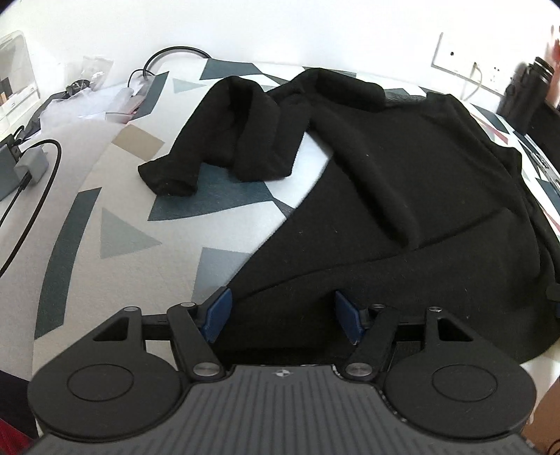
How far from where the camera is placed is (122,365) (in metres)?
0.054

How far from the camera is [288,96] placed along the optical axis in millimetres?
292

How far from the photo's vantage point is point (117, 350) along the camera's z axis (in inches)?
2.38

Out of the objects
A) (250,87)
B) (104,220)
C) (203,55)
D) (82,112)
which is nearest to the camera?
(104,220)

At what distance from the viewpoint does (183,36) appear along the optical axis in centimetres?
36.3

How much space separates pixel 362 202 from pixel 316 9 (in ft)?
1.308

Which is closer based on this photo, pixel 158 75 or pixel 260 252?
pixel 260 252

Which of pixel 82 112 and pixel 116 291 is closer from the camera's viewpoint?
pixel 116 291

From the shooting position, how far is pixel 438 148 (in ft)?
0.953

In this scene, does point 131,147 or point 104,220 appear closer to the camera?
point 104,220

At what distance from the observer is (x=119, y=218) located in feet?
0.644

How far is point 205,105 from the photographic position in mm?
234

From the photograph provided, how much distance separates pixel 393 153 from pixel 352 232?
13.2cm

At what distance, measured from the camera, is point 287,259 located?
17.9cm

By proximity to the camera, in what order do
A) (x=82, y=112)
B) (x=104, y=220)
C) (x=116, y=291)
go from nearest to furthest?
(x=116, y=291) < (x=104, y=220) < (x=82, y=112)

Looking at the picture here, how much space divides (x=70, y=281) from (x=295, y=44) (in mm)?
503

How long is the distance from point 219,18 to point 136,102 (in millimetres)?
217

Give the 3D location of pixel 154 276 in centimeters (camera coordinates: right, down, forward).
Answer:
(-9.2, 3.2, 17.3)

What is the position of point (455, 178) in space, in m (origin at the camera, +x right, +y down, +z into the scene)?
(0.209, -0.064, 0.260)

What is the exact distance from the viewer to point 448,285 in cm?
17.0

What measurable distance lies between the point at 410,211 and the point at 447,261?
5.8cm

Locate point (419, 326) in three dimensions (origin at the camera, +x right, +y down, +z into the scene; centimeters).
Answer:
(5.3, 3.6, 8.7)
